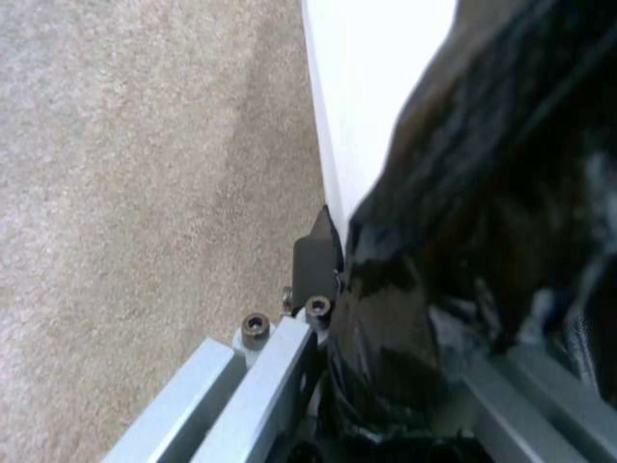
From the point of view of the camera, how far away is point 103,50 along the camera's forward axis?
265 millimetres

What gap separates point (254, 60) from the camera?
309mm

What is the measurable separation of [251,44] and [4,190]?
8.69 inches

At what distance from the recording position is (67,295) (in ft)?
0.761

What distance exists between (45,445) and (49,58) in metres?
0.222

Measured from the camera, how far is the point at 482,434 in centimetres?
6.9

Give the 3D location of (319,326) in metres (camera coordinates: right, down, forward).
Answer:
(0.003, 0.022, 0.098)

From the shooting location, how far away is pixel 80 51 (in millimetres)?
259

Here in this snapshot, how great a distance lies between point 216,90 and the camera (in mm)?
292

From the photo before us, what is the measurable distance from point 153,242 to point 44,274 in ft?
0.246

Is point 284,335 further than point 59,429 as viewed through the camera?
No

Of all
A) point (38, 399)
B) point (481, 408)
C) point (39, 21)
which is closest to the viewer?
point (481, 408)

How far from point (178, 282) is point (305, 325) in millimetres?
198

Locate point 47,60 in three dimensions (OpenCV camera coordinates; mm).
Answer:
(-211, -105, 251)

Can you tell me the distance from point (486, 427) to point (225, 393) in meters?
0.059

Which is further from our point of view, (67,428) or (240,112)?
(240,112)

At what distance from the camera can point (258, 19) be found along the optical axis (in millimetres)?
317

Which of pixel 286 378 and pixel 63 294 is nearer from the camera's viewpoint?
pixel 286 378

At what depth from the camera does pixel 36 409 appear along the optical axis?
0.710 ft

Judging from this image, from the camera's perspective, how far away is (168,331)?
0.815 ft

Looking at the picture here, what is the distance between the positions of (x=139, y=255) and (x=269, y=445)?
223 mm

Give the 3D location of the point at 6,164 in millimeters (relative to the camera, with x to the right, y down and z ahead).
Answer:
(-226, -39, 232)

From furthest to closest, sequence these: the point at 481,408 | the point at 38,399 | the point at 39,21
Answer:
the point at 39,21 > the point at 38,399 > the point at 481,408
